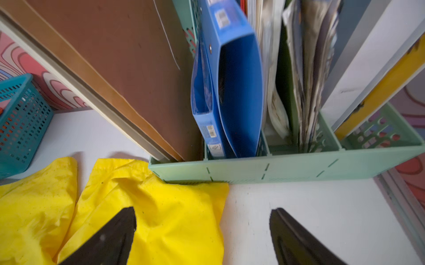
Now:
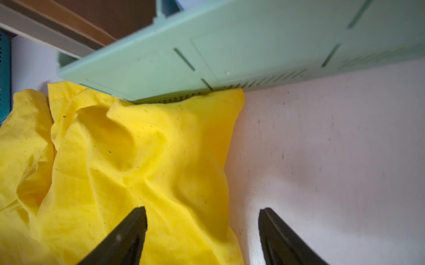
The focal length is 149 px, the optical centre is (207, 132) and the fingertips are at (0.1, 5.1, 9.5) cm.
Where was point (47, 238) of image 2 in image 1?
out of view
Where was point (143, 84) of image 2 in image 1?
[181, 174]
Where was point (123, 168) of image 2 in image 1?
[151, 225]
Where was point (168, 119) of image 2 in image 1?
[193, 195]
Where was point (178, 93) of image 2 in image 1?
[194, 180]
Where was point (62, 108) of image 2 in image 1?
[101, 176]
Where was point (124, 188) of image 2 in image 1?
[144, 242]
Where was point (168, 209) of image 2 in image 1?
[178, 260]
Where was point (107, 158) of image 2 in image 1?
[140, 217]
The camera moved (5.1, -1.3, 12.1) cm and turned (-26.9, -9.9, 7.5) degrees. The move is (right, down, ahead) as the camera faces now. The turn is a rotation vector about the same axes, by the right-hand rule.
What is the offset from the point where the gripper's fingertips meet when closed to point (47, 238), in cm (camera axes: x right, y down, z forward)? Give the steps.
In image 1: out of view, so can't triangulate
Depth by eye ≈ 18.5 cm
Right of the camera ≈ -19.9 cm
Down from the camera ≈ 12.4 cm
From the fingertips = (right, down, depth) - fingertips = (-19.9, 12.4, 18.5) - (0.1, 5.1, 9.5) = (-20.0, 7.3, 9.0) cm
Would closing now pinch that exact spot? no
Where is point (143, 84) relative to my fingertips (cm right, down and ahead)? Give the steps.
In image 1: (181, 174)
Lens distortion: small
With the camera's turn undone = (181, 174) rotated by (26.9, 9.9, -7.5) degrees = (209, 104)
Disparity in x = 209 - 143 = 66 px
Pixels from centre = 209 - 207 = 2 px
Depth = (focal length * move right - pixels from centre * move ahead) / disparity = (149 * 5.1 - 2 * 12.1) / 66 = (759.9 - 24.2) / 66 = 735.7 / 66 = 11.1 cm
Right of the camera ≈ -4.8 cm
Down from the camera ≈ -3.4 cm
From the fingertips = (right, down, depth) - fingertips = (-4.8, -3.4, 11.1) - (0.1, 5.1, 9.5) = (-4.9, -8.5, 1.6) cm
Would closing now pinch that exact spot? no
